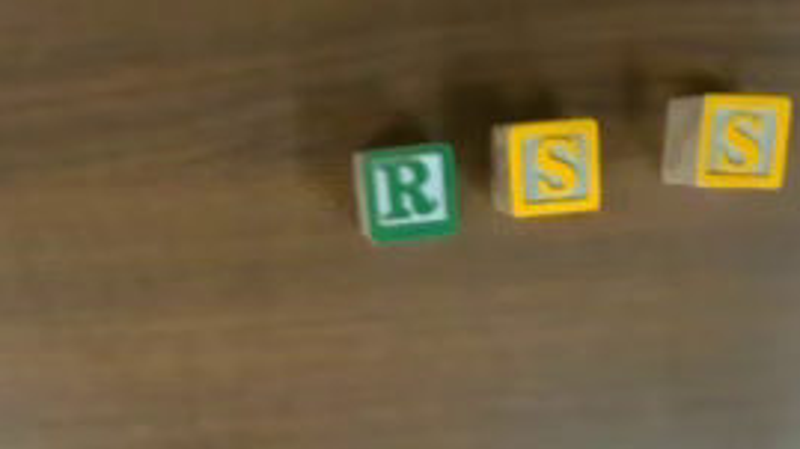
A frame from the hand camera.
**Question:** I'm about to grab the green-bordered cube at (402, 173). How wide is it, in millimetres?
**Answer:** Somewhere near 34 mm.

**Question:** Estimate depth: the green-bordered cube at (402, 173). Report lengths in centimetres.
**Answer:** 32.0 cm from the camera.

